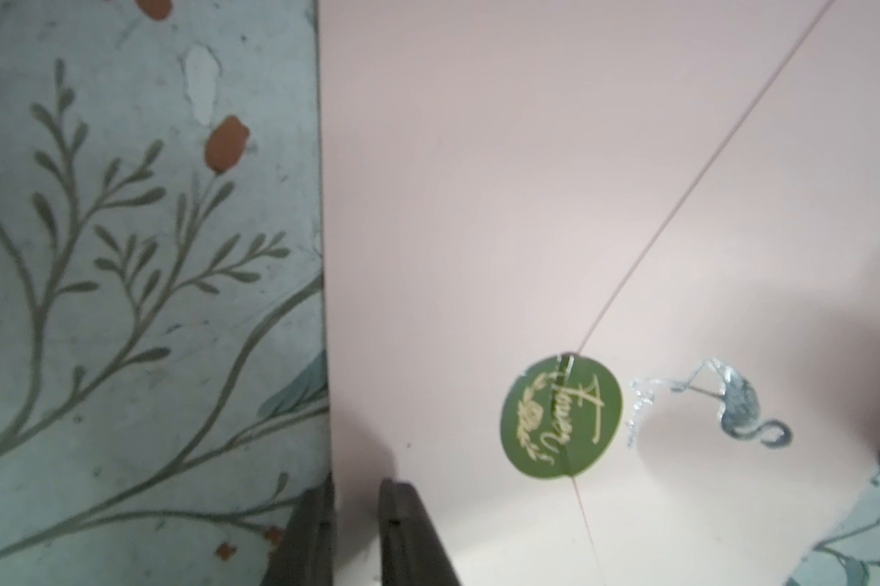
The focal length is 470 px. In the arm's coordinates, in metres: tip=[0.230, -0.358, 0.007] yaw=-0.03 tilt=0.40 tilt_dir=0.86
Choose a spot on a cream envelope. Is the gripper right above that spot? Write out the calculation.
Cream envelope: at (687, 66)
Going straight down, the gripper lands at: (371, 510)
Error right in the image ≈ 0.060 m
Error up in the image ≈ 0.083 m
Image right, in the arm's axes = (cos(yaw), sin(yaw)) = (cos(-0.03), sin(-0.03)) = (1.000, -0.030)
Image up, in the arm's axes = (-sin(yaw), cos(yaw)) = (0.030, 1.000)
Move = error right * image right + error up * image up = 0.060 * (1.000, -0.030) + 0.083 * (0.030, 1.000) = (0.062, 0.081) m
Target = tip + move = (0.230, -0.358) + (0.062, 0.081) = (0.292, -0.277) m
Length of the move = sqrt(0.062^2 + 0.081^2) = 0.102 m
Lined up (within 0.02 m)? 0.102 >= 0.02, so no
